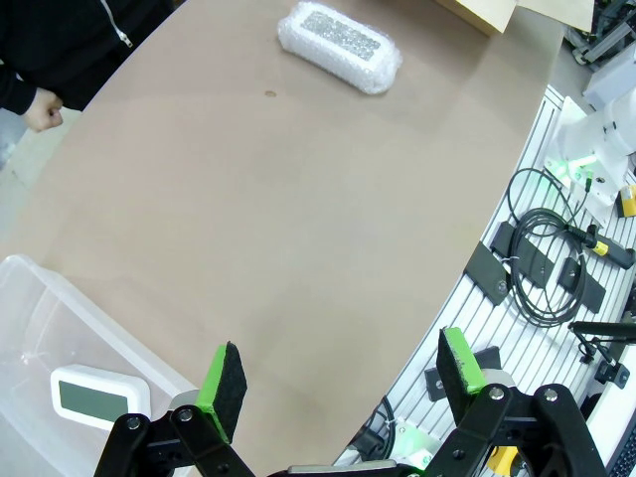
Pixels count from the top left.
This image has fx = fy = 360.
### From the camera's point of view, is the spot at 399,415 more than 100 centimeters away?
no

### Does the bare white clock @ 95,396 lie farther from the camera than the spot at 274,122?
no

